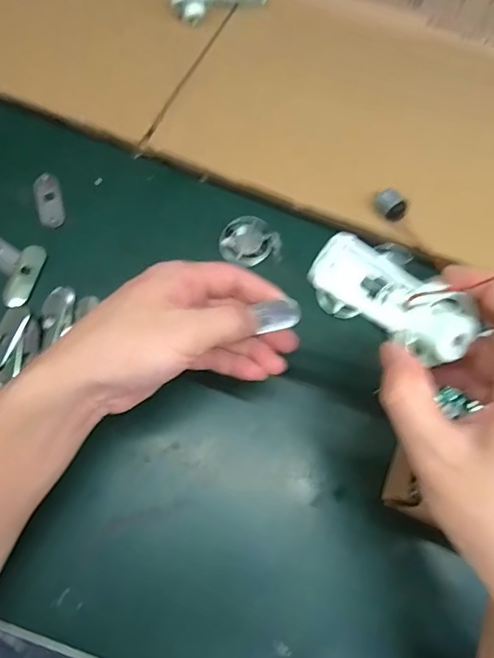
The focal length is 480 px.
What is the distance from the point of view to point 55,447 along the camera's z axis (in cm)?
25.2

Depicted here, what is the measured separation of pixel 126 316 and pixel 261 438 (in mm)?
141

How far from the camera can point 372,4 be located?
480mm

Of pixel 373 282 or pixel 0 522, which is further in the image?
pixel 0 522

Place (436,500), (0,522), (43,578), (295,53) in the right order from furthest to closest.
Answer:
(295,53)
(43,578)
(0,522)
(436,500)

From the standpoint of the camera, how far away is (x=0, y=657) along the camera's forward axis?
423 millimetres

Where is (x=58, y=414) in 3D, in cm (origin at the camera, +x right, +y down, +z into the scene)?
(-9.6, 4.3, 24.2)

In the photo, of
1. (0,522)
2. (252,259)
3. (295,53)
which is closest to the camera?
(0,522)

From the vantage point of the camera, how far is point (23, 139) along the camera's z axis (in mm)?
402

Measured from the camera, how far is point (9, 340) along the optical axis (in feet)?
1.106

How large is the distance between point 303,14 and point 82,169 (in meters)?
0.273

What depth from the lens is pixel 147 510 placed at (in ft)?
1.031

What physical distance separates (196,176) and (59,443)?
0.792ft

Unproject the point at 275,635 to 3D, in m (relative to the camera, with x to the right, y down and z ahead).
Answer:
(0.018, 0.190, 0.300)

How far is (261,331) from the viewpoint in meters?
0.297

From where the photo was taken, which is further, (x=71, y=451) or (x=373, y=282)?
(x=71, y=451)

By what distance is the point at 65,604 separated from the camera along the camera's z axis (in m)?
0.289

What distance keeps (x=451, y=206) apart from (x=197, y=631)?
45.0 centimetres

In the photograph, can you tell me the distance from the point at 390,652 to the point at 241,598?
0.098m

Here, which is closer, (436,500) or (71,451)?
(436,500)

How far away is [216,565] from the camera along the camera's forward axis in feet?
1.025

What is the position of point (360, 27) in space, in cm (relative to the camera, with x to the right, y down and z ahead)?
(11.4, -30.3, 47.4)

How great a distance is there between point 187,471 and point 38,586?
0.109 meters
